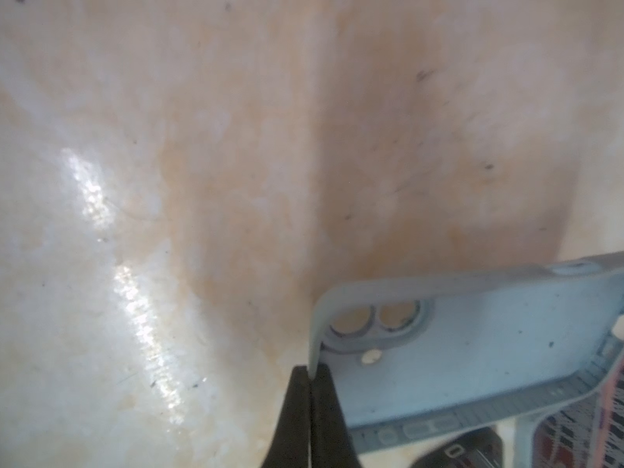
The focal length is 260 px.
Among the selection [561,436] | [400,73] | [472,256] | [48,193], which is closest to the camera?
[48,193]

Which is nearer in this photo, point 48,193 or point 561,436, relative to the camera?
point 48,193

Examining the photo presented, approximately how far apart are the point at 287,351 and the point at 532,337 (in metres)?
0.105

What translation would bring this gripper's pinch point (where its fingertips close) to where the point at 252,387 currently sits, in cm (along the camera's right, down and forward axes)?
(-2.6, 1.6, 2.8)

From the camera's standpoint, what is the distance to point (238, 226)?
0.103 metres

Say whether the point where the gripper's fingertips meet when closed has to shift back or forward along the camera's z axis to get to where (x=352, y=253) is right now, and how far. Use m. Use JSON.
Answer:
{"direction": "forward", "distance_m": 0.026}

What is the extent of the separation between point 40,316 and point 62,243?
0.026 m

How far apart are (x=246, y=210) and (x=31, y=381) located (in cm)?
9.6

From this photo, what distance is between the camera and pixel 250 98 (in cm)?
9.4

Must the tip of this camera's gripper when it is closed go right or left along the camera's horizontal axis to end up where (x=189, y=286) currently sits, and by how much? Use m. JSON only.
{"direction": "left", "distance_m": 0.046}

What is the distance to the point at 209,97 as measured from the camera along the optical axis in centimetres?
9.0

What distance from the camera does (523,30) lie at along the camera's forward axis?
0.395 feet

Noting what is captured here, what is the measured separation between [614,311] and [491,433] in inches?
4.44

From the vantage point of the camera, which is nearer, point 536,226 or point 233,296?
point 233,296

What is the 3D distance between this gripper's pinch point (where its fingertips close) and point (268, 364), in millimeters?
33

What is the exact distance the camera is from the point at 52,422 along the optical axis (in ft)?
0.329

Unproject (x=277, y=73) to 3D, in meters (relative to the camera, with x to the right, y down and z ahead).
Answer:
(-0.013, -0.054, 0.095)

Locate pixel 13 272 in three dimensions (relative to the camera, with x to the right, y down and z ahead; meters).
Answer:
(-0.098, 0.012, 0.086)

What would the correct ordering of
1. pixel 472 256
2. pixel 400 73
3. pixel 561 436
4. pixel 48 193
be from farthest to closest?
1. pixel 561 436
2. pixel 472 256
3. pixel 400 73
4. pixel 48 193

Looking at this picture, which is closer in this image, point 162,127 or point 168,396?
point 162,127

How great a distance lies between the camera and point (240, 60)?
9.0 cm

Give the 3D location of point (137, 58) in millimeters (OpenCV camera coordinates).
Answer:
(-55, -52, 82)

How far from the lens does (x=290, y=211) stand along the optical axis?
108 mm

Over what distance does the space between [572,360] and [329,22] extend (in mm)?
178

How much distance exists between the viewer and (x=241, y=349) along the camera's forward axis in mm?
116

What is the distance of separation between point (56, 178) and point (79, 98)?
25mm

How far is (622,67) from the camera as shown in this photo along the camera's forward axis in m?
0.144
